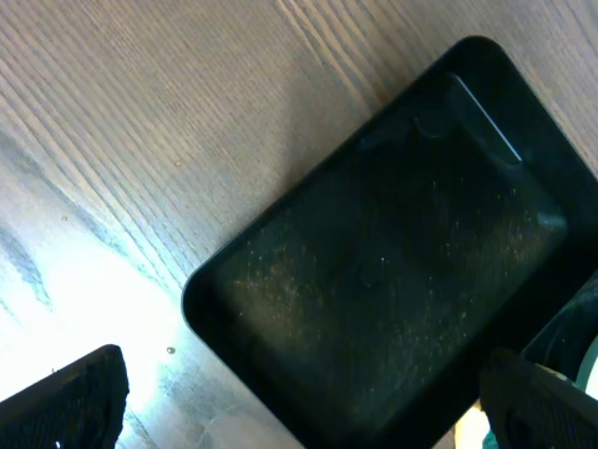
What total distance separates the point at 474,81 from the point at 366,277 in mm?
167

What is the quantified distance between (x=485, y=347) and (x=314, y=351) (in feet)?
0.426

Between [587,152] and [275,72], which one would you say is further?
[587,152]

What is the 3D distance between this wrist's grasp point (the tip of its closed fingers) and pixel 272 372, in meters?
0.199

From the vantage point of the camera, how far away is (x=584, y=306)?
323 millimetres

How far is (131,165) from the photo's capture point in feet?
0.874

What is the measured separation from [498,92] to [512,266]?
0.132m

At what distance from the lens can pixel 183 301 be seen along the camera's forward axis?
26.3 cm

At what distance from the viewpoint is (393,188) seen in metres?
0.297

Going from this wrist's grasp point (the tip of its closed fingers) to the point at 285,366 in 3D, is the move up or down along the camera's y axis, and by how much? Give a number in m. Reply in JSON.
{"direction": "down", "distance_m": 0.065}

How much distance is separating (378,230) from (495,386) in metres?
0.209

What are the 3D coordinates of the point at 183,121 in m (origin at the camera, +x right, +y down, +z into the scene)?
(-0.077, -0.069, 0.273)

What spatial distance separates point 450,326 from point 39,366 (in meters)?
0.284

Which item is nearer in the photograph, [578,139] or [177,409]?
[177,409]

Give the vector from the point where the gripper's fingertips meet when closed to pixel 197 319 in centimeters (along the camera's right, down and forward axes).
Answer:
(-6.8, 2.9, 17.4)

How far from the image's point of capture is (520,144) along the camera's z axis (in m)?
0.308

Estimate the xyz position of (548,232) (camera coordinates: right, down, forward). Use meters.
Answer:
(0.201, 0.007, 0.320)

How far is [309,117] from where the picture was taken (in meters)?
0.289

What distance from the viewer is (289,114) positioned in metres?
0.286

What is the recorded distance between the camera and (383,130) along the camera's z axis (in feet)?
0.971

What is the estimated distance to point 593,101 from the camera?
0.333m

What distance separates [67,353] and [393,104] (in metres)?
0.271

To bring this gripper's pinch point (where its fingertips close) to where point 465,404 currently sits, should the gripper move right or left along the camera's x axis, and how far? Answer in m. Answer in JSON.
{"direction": "right", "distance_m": 0.111}

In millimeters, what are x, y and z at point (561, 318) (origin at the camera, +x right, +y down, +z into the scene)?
(211, 76, 319)
